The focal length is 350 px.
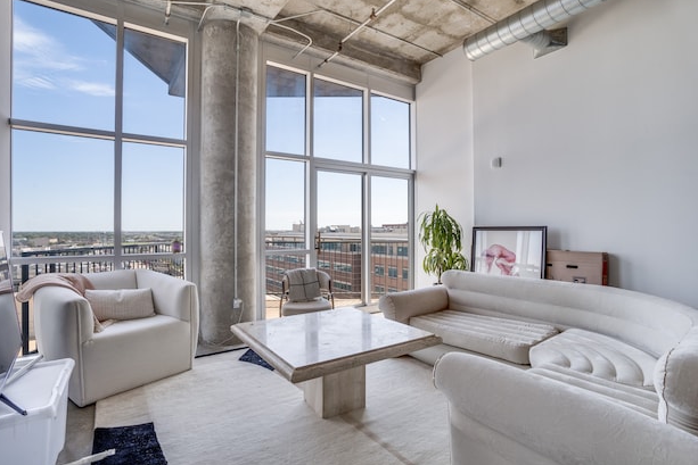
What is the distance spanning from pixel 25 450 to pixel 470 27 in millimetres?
5589

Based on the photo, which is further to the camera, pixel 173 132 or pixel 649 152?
pixel 173 132

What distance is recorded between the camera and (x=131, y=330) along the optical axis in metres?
2.68

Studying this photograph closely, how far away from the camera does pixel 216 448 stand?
1968 millimetres

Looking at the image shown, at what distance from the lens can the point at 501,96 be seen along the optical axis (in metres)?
4.54

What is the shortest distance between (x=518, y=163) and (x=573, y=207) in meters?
0.85

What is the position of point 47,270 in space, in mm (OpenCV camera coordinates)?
(-2827, 351, 3330)

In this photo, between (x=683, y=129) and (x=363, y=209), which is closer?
(x=683, y=129)

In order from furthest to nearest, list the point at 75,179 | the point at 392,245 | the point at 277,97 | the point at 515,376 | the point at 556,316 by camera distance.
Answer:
the point at 392,245, the point at 277,97, the point at 75,179, the point at 556,316, the point at 515,376

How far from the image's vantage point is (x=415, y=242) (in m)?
5.83

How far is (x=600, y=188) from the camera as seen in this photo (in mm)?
3667

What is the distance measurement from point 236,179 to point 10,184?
1.93 metres

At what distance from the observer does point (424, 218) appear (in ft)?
17.7

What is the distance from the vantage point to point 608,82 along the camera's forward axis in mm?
3599

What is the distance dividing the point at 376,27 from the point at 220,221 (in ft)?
10.4

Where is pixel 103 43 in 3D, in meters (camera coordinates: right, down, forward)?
(-2.52, -1.94, 3.63)

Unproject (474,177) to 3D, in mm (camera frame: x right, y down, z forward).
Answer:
(1747, -764, 4903)

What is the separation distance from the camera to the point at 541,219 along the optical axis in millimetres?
4161

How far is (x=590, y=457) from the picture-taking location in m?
1.02

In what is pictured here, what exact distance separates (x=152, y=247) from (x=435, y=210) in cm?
372

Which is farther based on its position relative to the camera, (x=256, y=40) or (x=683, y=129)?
(x=256, y=40)

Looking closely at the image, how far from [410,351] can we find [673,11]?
3.89 meters

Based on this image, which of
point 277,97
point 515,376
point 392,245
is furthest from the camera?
point 392,245
